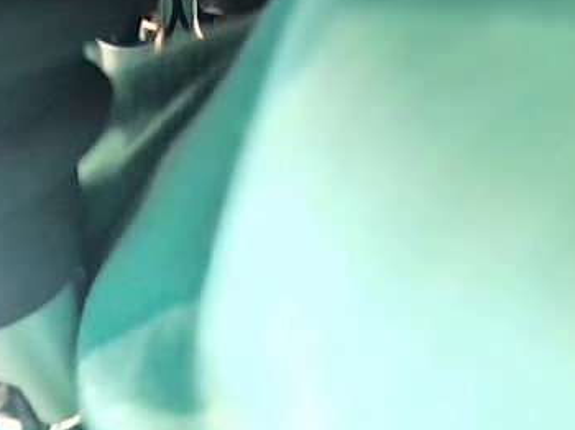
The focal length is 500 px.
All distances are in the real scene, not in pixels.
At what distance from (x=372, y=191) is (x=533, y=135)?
3.2 cm

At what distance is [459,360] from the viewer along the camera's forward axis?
104mm

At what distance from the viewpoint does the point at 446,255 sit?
107mm

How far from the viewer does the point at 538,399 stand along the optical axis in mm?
97

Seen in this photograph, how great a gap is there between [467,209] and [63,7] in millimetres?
99

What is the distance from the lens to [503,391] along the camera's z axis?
9.9cm

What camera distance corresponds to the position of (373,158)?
11.6 cm

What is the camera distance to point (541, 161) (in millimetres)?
110

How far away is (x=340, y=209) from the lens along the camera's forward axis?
118mm

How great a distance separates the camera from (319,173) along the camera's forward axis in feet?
0.397

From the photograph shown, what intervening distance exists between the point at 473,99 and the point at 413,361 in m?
0.056

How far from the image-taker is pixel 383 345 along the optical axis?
112 mm

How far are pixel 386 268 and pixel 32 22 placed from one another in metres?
0.097

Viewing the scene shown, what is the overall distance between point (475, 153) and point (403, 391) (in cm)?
5.1

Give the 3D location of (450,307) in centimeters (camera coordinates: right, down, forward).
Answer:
(3.2, 1.9, 10.5)

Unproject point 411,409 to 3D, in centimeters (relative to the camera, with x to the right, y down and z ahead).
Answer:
(2.6, 4.1, 10.8)

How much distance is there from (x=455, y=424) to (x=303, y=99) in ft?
0.258

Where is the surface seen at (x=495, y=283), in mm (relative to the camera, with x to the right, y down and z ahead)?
(39, 14, 104)
